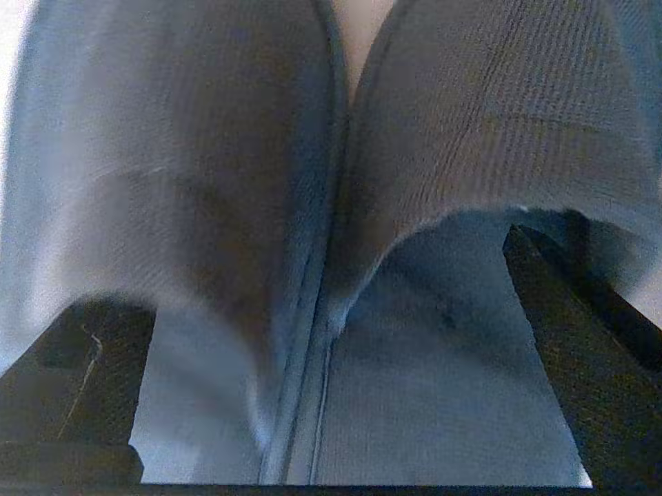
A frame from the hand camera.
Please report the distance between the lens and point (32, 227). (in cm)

13.6

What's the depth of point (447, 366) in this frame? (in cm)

14.2

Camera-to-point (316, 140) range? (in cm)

13.8

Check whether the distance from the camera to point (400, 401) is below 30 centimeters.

Yep.

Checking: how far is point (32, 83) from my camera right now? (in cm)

14.0

